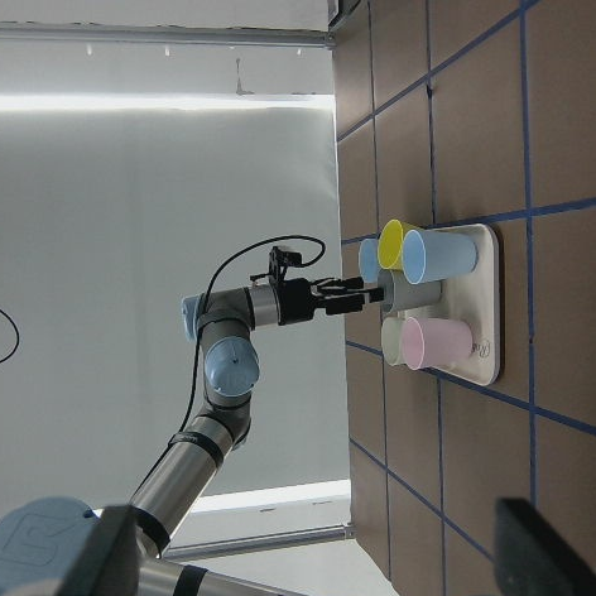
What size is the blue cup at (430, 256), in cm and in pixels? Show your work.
Physical size ≈ 9.9 cm
Endpoints: (403, 256), (476, 256)
Size in the image = 476 - 403 = 73 px
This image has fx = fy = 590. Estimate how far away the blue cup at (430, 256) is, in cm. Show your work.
Distance from the camera = focal length · physical size / size in the image = 590 · 9.9 / 73 = 80.0 cm
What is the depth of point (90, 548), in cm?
12.1
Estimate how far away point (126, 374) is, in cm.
258.5
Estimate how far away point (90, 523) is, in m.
0.556
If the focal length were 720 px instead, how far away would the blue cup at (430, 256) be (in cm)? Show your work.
Distance from the camera = focal length · physical size / size in the image = 720 · 9.9 / 73 = 97.6 cm
